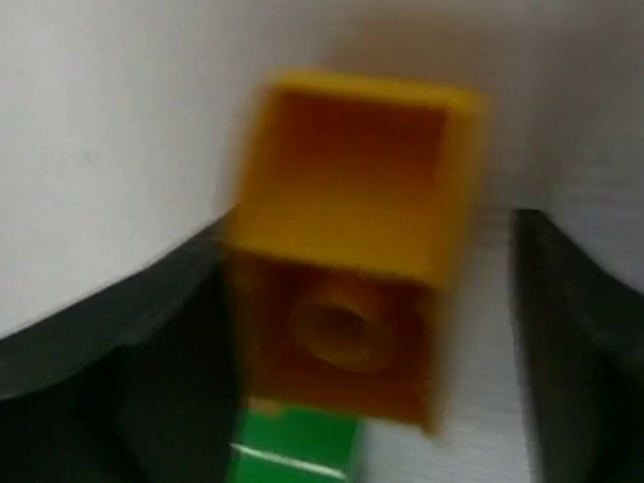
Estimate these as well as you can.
Can you estimate how wide the orange lego near (x=363, y=166) actually is, in cm? No need to be exact. Say it as you would aloud.
Three centimetres.

Pick the nearer of the orange lego near (x=363, y=166) and the green lego near (x=295, y=457).
The orange lego.

What is the true 3D distance from the green lego near (x=295, y=457) to the orange lego near (x=363, y=166), in cm? No need to be exact. Say it as you would aloud.
Nine centimetres.

Tell me the actual length of the orange lego near (x=363, y=166). Give it in cm. No need to be exact. Say it as you would aloud.
Five centimetres.

